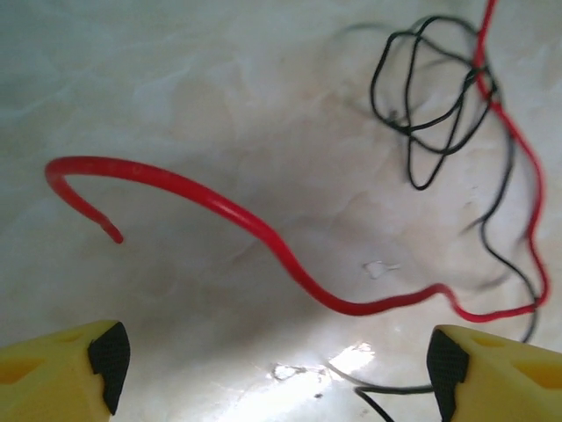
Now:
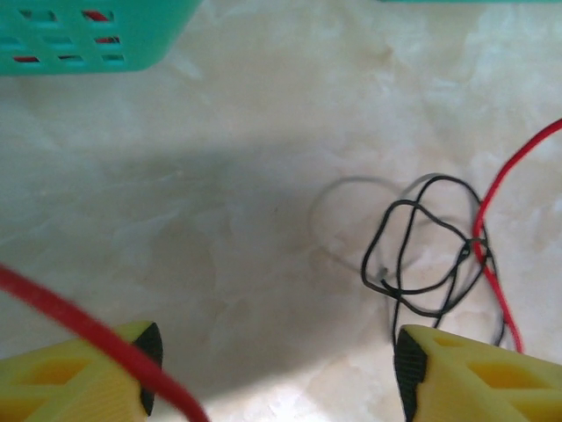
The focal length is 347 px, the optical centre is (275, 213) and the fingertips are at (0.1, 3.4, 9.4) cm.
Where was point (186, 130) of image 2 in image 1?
out of view
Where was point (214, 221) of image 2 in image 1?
[225, 74]
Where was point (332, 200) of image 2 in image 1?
[336, 49]
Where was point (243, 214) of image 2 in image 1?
[252, 65]
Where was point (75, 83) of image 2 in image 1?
out of view
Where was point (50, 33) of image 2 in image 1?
out of view
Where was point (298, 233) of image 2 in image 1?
[307, 81]
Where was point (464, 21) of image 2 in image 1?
out of view
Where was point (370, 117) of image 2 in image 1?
out of view
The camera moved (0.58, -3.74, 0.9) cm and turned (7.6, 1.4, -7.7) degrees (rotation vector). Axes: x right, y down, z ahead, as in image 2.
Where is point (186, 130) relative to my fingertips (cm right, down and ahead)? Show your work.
Match in image 1: out of view, so can't triangulate
Depth ≈ 11.9 cm
Right of the camera = (x − centre x) × depth / focal length = (186 − 275) × 11.9 / 347 = -3.1 cm
Down from the camera = (y − centre y) × depth / focal length = (130 − 213) × 11.9 / 347 = -2.8 cm
From the fingertips = (right, down, depth) − fingertips = (-3.1, -2.8, 11.9) − (0.1, 3.4, 9.4) = (-3.2, -6.2, 2.5) cm
Between the fingers? no
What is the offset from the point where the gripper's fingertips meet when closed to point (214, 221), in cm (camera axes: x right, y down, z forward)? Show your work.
Match in image 1: (225, 74)
Lens distortion: small
With the camera's turn undone = (225, 74) rotated by (-7.6, -1.4, 7.7) degrees = (234, 119)
Parallax in y = 119 − 221 = -102 px
Pixels from centre = 119 − 213 = -94 px
Depth = (focal length × move down − pixels from centre × move ahead) / parallax = (347 × (-3.74) − (-94) × 0.9) / (-102) = (-1297.78 − (-84.6)) / (-102) = -1213.18 / (-102) = 11.9 cm
Right of the camera = (x − centre x) × depth / focal length = (214 − 275) × 11.9 / 347 = -2.1 cm
Down from the camera = (y − centre y) × depth / focal length = (221 − 213) × 11.9 / 347 = 0.3 cm
From the fingertips = (right, down, depth) − fingertips = (-2.1, 0.3, 11.9) − (0.1, 3.4, 9.4) = (-2.2, -3.1, 2.5) cm
Between the fingers? no
